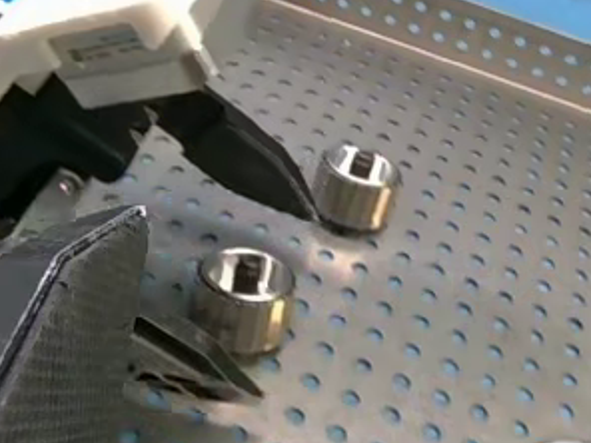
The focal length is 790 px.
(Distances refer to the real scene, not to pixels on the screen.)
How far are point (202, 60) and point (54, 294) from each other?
5.13 inches

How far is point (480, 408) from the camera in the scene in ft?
0.932

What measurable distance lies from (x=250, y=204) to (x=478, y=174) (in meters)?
0.118

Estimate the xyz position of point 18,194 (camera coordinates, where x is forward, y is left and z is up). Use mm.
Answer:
(233, 81, 8)

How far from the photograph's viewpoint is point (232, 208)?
333 mm

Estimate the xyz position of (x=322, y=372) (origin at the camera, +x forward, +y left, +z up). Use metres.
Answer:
(0.282, -0.010, -0.053)

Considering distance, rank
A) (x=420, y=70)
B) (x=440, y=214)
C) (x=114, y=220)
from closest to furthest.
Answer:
(x=114, y=220), (x=440, y=214), (x=420, y=70)

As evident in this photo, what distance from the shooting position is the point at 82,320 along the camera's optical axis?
81 millimetres

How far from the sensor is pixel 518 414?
284 millimetres

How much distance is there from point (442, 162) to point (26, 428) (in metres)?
0.332

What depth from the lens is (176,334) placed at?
9.63 inches

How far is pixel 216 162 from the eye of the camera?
0.275 m

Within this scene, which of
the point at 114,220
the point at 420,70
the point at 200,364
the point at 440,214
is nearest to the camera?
the point at 114,220

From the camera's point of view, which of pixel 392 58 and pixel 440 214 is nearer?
pixel 440 214

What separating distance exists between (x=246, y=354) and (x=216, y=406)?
2.4 cm

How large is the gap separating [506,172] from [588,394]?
12.7 centimetres

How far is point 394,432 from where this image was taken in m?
0.270

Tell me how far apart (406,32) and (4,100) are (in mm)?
293

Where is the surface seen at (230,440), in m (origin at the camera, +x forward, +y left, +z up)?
(0.256, 0.020, -0.069)

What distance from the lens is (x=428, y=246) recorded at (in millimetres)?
338

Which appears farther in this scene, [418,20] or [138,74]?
[418,20]

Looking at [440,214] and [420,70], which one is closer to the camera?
[440,214]

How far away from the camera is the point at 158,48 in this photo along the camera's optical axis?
0.635ft
